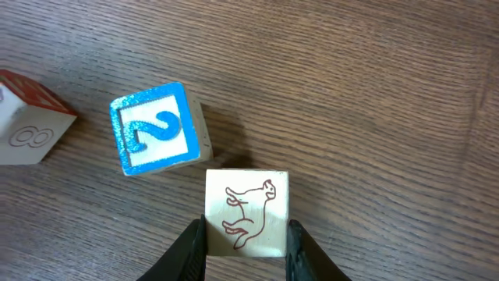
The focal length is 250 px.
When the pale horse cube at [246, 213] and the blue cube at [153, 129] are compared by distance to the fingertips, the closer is the pale horse cube.
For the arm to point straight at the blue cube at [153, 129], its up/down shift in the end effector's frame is 1.4 inches up.
